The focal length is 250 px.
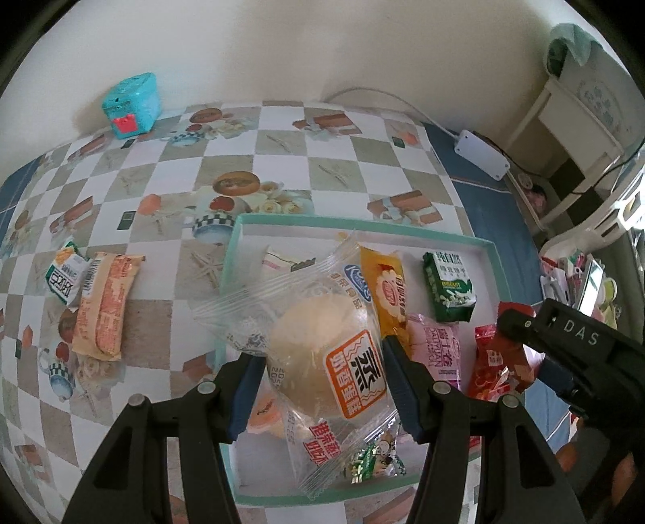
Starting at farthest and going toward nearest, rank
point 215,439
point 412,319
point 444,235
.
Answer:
point 444,235 > point 412,319 > point 215,439

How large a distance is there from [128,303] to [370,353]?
0.214m

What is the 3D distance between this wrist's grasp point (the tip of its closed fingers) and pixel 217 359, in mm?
85

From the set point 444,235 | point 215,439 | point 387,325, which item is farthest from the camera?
point 444,235

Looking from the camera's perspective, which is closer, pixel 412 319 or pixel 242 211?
pixel 412 319

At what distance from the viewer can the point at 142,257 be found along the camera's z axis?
18.1cm

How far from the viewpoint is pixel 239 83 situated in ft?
0.964

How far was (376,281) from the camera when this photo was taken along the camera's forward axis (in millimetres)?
176

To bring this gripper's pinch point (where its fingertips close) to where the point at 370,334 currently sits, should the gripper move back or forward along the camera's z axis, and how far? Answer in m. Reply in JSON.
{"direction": "back", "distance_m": 0.035}

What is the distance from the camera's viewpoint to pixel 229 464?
14.2cm

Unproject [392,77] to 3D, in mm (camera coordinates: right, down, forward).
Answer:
(122, -345, 311)

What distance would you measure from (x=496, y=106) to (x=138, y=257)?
0.664 meters

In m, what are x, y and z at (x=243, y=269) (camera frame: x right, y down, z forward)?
(-0.068, -0.007, 0.209)

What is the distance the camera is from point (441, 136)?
391 millimetres

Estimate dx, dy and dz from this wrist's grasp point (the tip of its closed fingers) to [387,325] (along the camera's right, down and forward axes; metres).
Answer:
(0.046, -0.001, 0.035)

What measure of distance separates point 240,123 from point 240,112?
0.111ft

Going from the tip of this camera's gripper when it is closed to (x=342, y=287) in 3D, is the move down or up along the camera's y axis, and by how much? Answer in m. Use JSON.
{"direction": "up", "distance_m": 0.030}

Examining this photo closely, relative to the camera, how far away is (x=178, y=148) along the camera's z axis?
26.0cm

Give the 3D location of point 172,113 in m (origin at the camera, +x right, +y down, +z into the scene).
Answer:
(-0.249, -0.274, 0.290)

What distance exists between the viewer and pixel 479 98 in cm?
32.7

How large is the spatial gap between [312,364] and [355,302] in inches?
1.18

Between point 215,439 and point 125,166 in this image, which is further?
point 125,166

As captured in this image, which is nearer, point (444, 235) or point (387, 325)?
point (387, 325)

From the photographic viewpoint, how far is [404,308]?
0.177m

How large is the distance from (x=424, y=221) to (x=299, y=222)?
15.9 cm

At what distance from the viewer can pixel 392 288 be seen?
175 mm

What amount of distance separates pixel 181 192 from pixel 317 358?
9.71 inches
